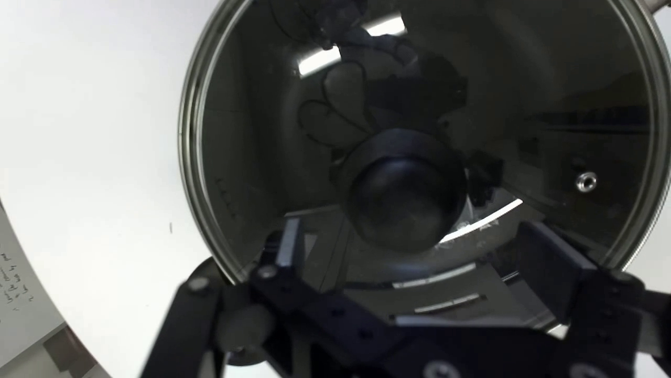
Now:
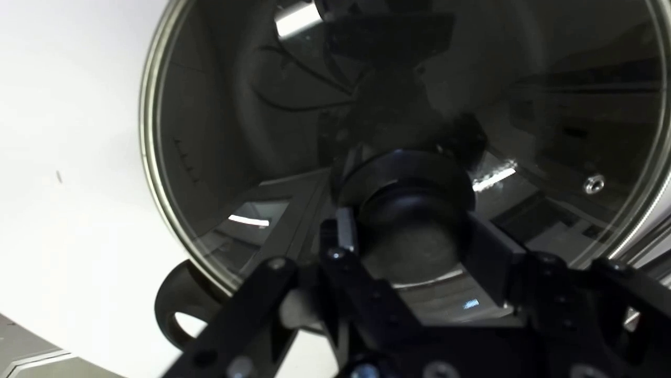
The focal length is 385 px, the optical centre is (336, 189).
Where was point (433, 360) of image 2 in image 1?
on the gripper
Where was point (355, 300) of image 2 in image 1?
on the gripper
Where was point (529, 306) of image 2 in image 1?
on the gripper
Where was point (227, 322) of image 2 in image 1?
on the gripper
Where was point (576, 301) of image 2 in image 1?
on the gripper
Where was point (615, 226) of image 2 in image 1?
moved
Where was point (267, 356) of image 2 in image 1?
on the gripper
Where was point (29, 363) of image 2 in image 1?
out of view
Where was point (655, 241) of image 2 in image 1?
out of view
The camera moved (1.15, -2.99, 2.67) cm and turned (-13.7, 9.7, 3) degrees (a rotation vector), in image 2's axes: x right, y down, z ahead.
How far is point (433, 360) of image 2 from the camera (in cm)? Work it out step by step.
Match in image 1: it moves with the camera, so can't triangulate
Estimated depth ≈ 7.4 cm
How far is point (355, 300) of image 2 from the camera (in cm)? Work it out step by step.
Match in image 1: it moves with the camera, so can't triangulate
Estimated depth ≈ 9.7 cm
